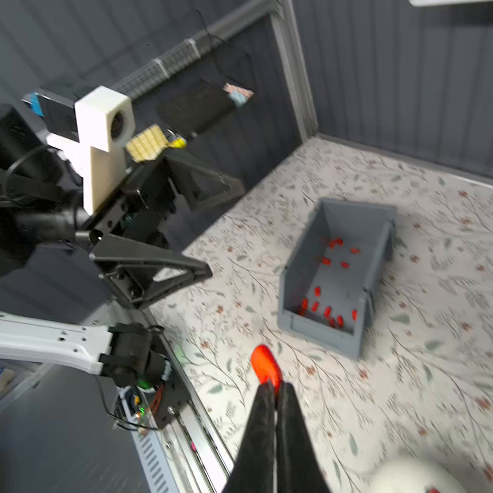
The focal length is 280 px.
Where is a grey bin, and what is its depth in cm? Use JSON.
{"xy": [360, 223], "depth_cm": 56.7}
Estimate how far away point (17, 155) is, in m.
0.208
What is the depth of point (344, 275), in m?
0.578
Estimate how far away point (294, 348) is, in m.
0.520
